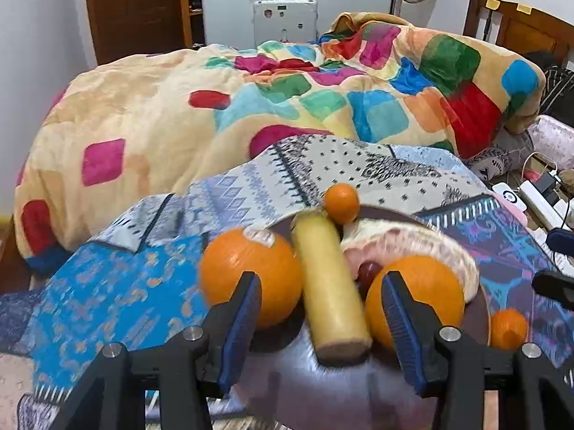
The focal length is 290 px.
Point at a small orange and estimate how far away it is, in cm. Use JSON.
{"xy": [245, 249], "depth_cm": 16.0}
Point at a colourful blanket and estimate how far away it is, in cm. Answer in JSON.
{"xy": [138, 126], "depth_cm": 41.6}
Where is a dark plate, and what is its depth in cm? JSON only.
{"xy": [359, 407], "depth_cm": 14.3}
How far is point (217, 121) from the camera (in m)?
0.454
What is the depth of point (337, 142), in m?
0.420
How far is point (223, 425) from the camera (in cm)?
13.4
